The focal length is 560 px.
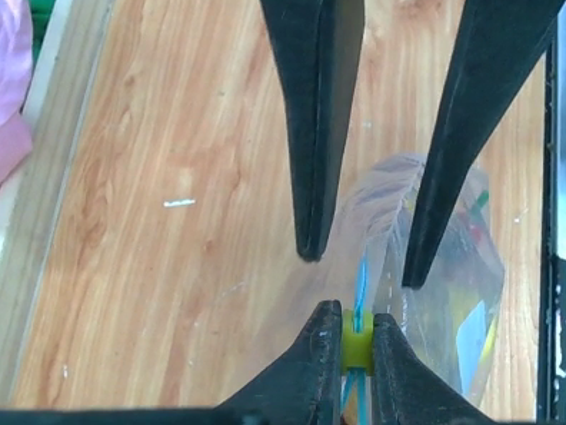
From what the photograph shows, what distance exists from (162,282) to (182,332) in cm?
4.5

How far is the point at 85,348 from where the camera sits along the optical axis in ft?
1.466

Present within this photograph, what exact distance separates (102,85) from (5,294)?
0.209m

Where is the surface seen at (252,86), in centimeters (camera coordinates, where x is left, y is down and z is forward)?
(2.6, -11.1, 51.1)

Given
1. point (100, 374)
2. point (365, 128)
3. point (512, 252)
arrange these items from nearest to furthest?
point (512, 252) → point (100, 374) → point (365, 128)

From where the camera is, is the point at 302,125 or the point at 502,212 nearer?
the point at 302,125

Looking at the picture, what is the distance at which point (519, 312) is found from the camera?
0.390m

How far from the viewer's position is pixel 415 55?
0.492 metres

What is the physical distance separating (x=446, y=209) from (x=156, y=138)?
16.67 inches

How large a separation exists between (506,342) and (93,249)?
33.5 cm

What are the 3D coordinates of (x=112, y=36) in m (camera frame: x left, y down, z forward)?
(0.158, -0.165, 0.561)

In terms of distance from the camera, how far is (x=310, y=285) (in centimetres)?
42.7

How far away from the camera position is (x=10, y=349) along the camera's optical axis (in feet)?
1.452

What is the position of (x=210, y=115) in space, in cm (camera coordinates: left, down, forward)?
(6.1, -8.4, 50.7)

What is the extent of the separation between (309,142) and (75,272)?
0.402m

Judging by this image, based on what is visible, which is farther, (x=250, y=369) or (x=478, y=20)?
(x=250, y=369)

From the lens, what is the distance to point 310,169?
0.118 m

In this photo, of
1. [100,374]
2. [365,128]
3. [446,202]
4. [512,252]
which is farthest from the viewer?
[365,128]

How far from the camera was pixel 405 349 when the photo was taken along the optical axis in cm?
10.5

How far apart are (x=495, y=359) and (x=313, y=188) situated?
1.046 ft

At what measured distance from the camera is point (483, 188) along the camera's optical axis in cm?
42.9

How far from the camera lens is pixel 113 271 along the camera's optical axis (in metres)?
0.468

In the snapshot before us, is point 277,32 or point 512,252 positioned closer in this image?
point 277,32
